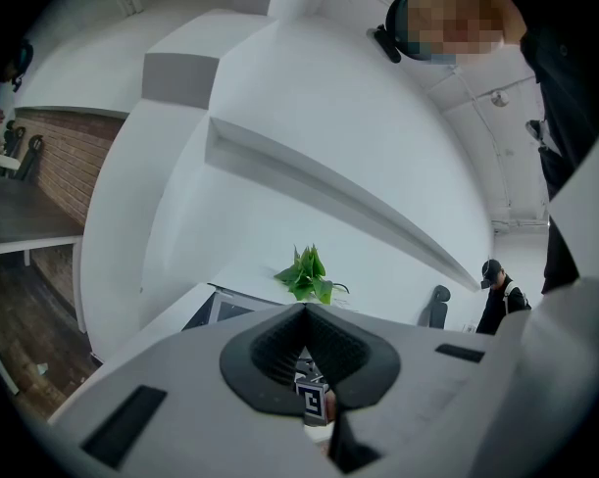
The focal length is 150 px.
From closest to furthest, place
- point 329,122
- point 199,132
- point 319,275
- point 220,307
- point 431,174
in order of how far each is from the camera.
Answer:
point 220,307 < point 319,275 < point 199,132 < point 329,122 < point 431,174

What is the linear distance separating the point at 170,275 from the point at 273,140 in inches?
30.03

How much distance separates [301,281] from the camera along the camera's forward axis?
359 millimetres

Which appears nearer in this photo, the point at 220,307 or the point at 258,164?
the point at 220,307

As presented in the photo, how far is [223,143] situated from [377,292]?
4.135ft

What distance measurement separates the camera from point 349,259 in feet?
2.673

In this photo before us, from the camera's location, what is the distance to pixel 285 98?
0.495 meters

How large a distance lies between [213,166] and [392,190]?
90.3 centimetres

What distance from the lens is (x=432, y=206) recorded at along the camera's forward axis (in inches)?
31.75

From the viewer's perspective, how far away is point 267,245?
0.686 meters

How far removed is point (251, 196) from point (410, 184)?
35.18 inches

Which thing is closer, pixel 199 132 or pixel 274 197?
pixel 199 132

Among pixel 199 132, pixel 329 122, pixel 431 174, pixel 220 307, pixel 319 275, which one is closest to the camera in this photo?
pixel 220 307

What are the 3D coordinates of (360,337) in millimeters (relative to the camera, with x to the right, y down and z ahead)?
(30, 50, 63)

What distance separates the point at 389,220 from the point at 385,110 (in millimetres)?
726

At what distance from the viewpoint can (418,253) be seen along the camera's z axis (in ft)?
3.282

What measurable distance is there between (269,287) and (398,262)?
0.995 m

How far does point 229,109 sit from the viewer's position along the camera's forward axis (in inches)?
17.40

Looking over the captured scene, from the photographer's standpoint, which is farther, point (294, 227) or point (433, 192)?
point (433, 192)

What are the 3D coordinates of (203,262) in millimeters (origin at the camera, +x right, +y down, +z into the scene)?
(-440, 113, 613)

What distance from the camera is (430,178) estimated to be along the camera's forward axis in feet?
2.594

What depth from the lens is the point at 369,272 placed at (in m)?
0.865

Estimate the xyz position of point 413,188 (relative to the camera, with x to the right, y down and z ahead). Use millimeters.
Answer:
(689, -303, 729)
